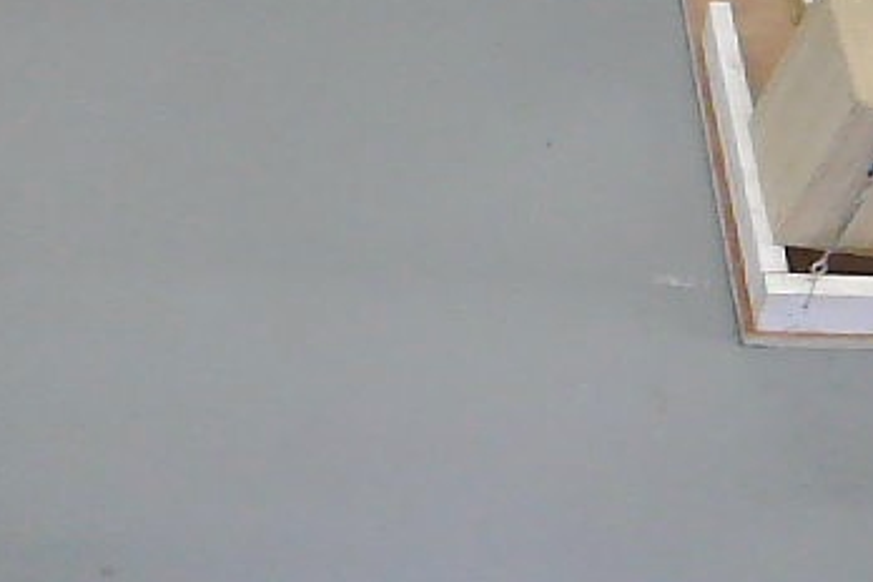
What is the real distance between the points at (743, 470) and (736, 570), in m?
0.123
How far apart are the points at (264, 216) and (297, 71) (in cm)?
30.8
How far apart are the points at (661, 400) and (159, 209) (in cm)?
71.9
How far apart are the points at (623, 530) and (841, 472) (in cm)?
27.2
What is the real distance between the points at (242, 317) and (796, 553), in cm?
72.1
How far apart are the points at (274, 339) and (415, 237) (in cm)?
23.9
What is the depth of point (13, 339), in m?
1.574
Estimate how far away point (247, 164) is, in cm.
175.8
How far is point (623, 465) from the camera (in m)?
1.435
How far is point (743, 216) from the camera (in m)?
1.607
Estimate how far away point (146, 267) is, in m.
1.631
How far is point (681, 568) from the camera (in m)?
1.369
